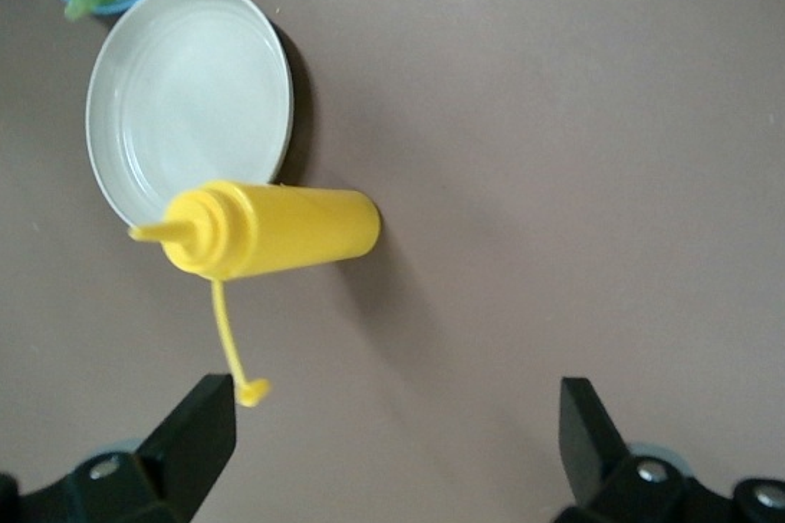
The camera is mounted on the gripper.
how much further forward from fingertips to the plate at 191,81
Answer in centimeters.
28.0 cm
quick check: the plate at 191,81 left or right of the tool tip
Left
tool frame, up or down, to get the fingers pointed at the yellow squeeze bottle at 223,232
Up
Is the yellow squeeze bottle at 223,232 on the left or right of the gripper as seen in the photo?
Left
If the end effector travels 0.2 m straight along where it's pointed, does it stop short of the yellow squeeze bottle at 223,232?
No
